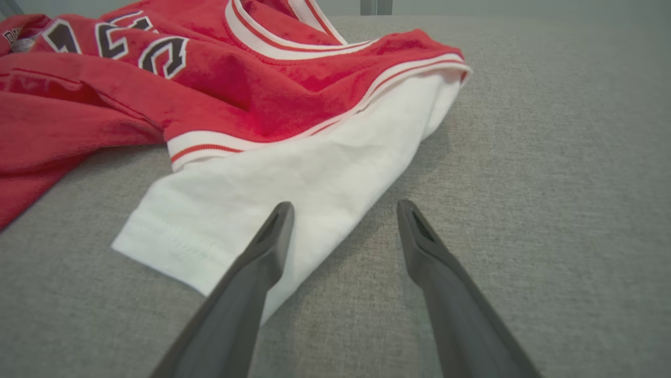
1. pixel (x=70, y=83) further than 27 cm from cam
No
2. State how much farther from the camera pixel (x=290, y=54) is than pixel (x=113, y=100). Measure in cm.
3.3
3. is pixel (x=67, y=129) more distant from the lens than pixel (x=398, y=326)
Yes
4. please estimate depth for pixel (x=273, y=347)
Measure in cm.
9.7
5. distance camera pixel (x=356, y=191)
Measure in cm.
10.6
